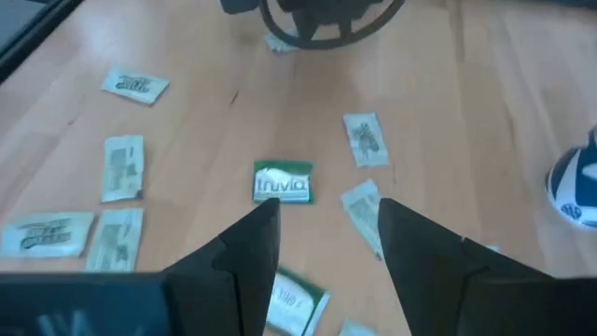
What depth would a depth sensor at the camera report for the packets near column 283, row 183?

25.8 centimetres or so.

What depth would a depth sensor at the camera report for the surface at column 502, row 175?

28.1 centimetres or so.

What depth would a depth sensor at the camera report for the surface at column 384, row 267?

23.1 centimetres or so.

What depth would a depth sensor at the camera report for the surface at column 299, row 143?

28.6 centimetres or so.

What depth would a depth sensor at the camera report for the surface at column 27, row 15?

35.2 centimetres or so.

